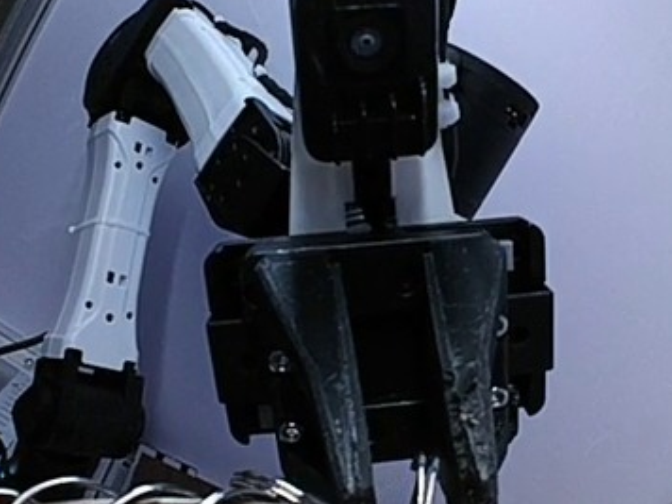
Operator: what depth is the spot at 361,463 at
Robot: Estimated at 11.3 cm.
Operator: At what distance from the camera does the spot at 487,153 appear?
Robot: The spot at 487,153 sits about 24.3 cm away.
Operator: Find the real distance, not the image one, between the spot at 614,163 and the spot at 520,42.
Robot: Roughly 17.4 cm in a straight line.
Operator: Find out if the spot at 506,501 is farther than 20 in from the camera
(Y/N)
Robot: Y
